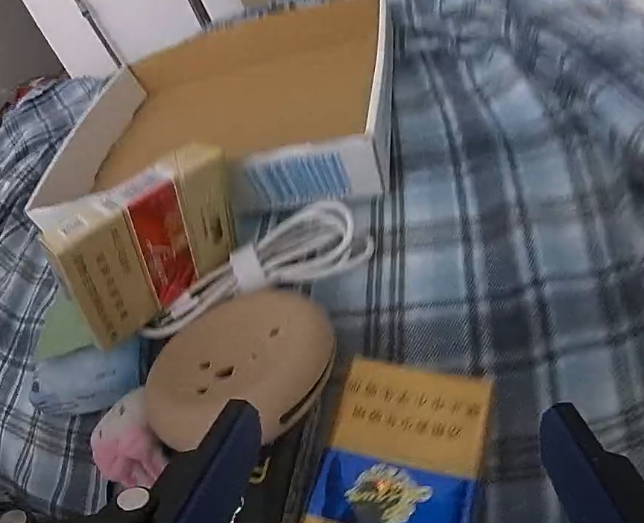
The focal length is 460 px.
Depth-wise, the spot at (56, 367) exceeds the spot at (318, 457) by 0.038 metres.
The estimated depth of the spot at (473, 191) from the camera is 0.212 metres.
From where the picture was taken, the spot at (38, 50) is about 2.617 metres away.
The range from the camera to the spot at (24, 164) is 0.389 metres.
